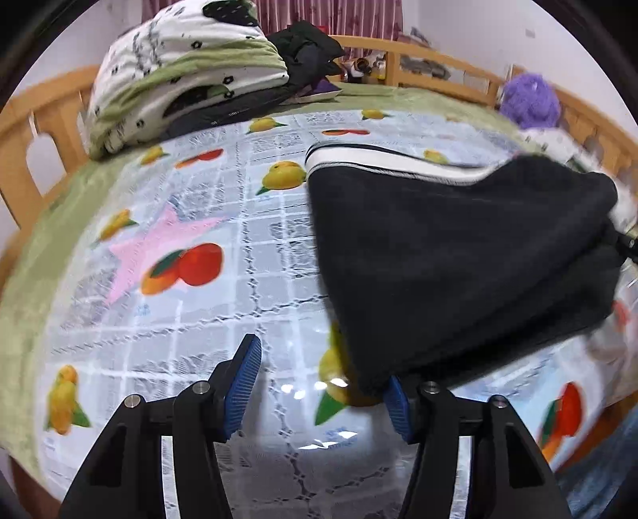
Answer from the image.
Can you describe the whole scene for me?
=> A table with a green cloth and a shiny fruit-patterned cover stands in a room, with curved wooden chair backs around it. A folded black garment with a white band lies on the cover, with a pink star to its left and a pile of fabrics behind. Two black gripper jaws with blue pads reach in from the bottom.
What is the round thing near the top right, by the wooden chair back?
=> It is a fluffy purple ball that looks like a ball of yarn or a pom-pom.
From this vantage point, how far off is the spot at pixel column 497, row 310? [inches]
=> 4.1 in
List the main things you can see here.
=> Gripper jaws, folded black garment, fruit-print cover, pink star, piled fabrics, purple fluffy ball, wooden chairs, curtain
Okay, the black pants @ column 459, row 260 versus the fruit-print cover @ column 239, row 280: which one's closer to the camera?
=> the black pants
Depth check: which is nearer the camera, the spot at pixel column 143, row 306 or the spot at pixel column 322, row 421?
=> the spot at pixel column 322, row 421
